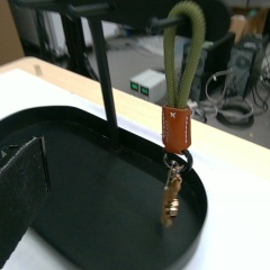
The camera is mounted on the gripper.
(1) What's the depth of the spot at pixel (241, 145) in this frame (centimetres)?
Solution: 35.5 centimetres
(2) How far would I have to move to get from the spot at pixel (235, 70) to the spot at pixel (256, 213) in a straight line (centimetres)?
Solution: 145.3 centimetres
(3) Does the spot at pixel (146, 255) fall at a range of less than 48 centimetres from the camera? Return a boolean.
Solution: True
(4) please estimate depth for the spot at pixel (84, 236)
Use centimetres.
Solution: 23.4 centimetres
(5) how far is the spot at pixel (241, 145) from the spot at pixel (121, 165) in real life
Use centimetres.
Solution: 18.0 centimetres
